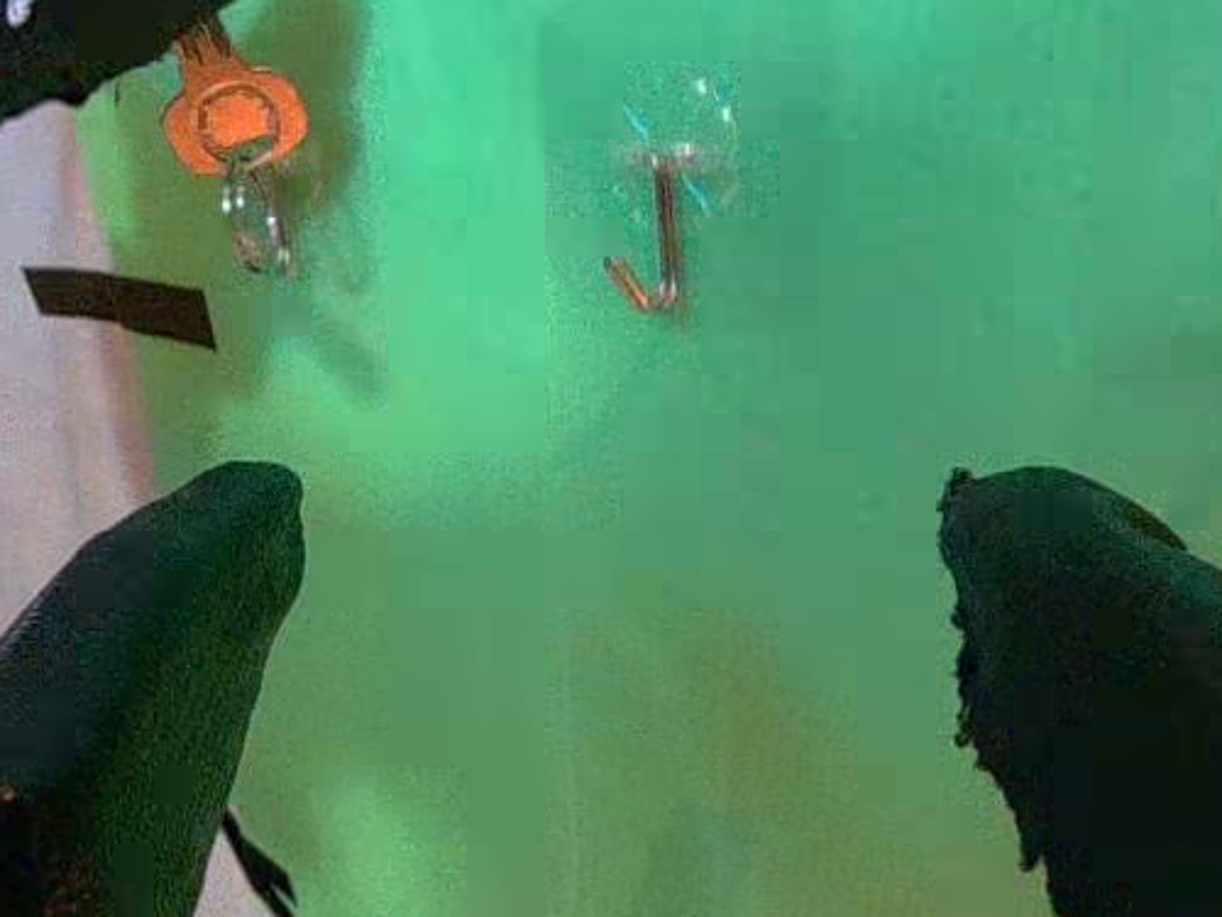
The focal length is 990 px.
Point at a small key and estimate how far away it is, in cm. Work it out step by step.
Location: (233, 106)
Edge pixels: (176, 154), (261, 69)
Size in pixels = sqrt((261 - 176)^2 + (154 - 69)^2) = 120 px
Real size: about 2.4 cm
Distance = focal length * real size / size in pixels = 990 * 2.4 / 120 = 19.8 cm
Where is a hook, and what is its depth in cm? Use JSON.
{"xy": [651, 301], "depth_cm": 18.3}
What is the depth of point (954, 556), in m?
0.098
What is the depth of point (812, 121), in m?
0.152
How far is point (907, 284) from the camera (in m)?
0.150
